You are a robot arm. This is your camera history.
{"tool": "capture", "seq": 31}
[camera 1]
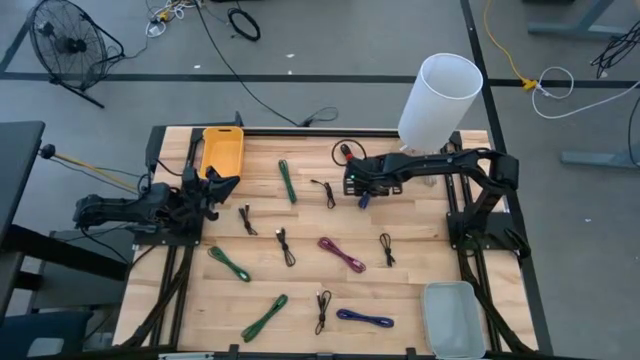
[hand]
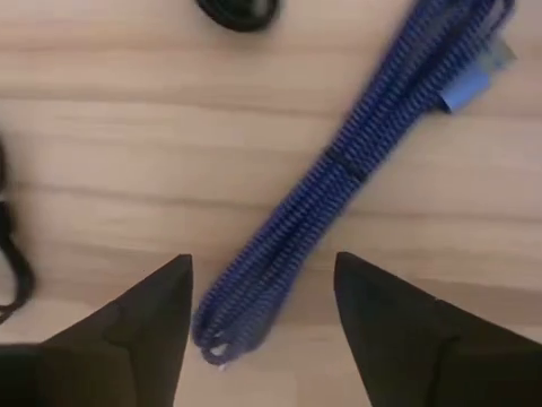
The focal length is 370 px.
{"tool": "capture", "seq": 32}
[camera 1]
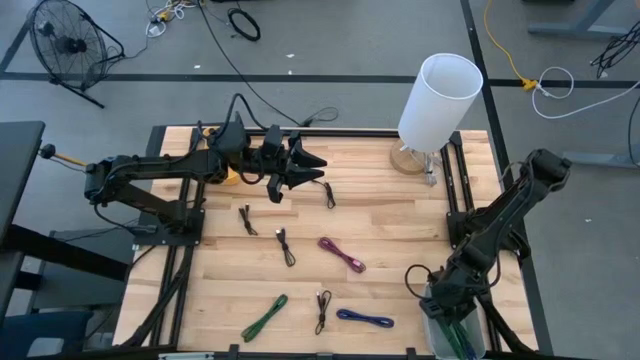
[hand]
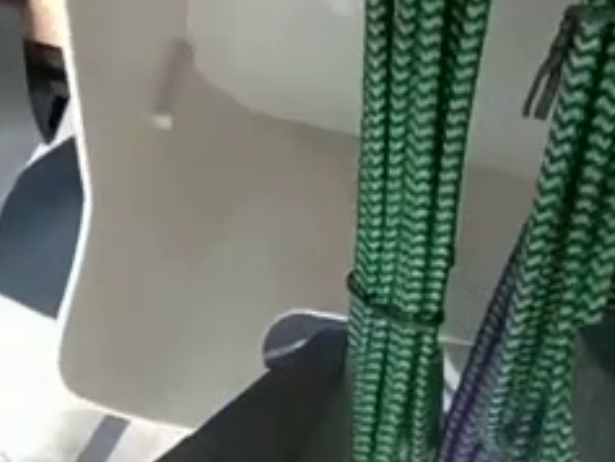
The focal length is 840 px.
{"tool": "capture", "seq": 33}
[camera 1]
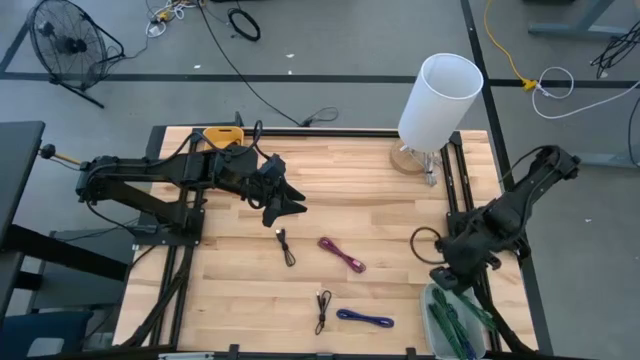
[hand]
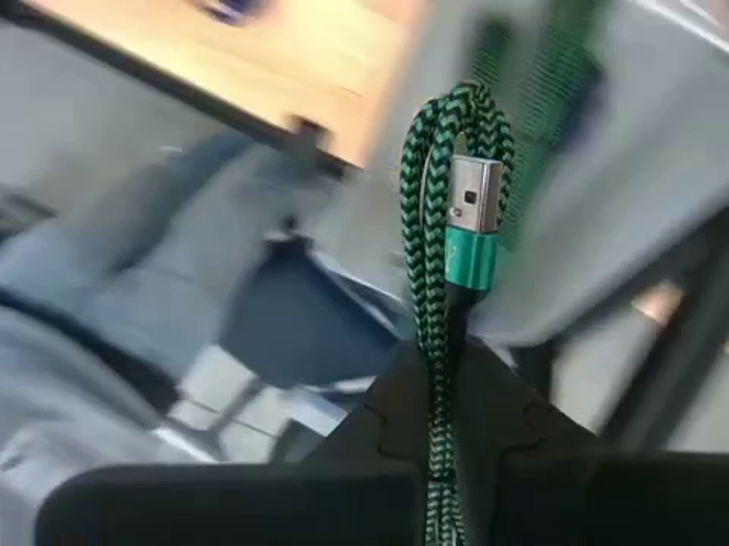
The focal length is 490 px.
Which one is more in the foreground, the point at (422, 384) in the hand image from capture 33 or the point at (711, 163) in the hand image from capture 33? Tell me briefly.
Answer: The point at (422, 384) in the hand image from capture 33 is the nearer one.
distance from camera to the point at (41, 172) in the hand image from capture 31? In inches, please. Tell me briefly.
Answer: 5.9 inches.
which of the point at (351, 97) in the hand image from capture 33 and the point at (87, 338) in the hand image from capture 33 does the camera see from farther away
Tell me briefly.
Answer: It's the point at (87, 338) in the hand image from capture 33.
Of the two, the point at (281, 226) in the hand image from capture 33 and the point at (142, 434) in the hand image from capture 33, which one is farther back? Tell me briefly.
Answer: That's the point at (281, 226) in the hand image from capture 33.
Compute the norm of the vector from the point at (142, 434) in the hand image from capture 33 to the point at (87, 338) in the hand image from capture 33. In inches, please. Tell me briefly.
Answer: They're about 6.6 inches apart.
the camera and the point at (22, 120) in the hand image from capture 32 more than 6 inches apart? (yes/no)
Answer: Yes
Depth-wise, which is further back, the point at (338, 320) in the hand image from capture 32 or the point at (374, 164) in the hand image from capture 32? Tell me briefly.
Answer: That would be the point at (338, 320) in the hand image from capture 32.
